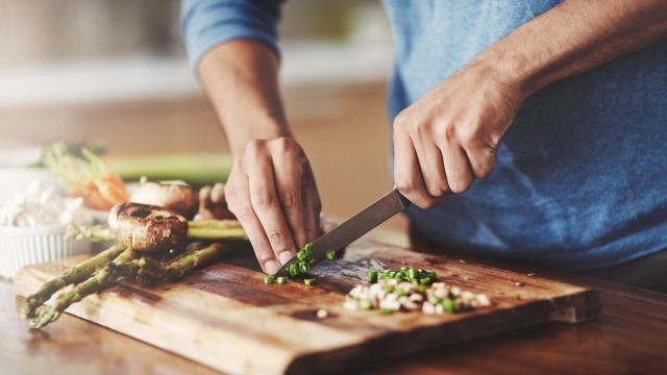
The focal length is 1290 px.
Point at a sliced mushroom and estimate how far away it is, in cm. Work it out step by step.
Location: (147, 227)
Endpoints: (108, 219), (186, 234)
Size in the image = √((186 − 108)² + (234 − 219)²) = 79 px
Real size ≈ 5.6 cm
Depth = focal length × real size ÷ size in the image = 1290 × 5.6 ÷ 79 = 91.4 cm
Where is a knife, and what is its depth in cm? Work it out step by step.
Location: (354, 226)
Endpoints: (275, 275), (404, 197)
Size in the image = √((404 − 275)² + (275 − 197)²) = 151 px
Real size ≈ 10.8 cm
Depth = focal length × real size ÷ size in the image = 1290 × 10.8 ÷ 151 = 92.3 cm
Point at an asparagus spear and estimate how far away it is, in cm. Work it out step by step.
Location: (127, 271)
Endpoints: (29, 323), (227, 246)
Size in the image = √((227 − 29)² + (323 − 246)²) = 212 px
Real size ≈ 14.4 cm
Depth = focal length × real size ÷ size in the image = 1290 × 14.4 ÷ 212 = 87.6 cm
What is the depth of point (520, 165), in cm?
101.2
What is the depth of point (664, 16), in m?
0.88
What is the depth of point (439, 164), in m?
0.88
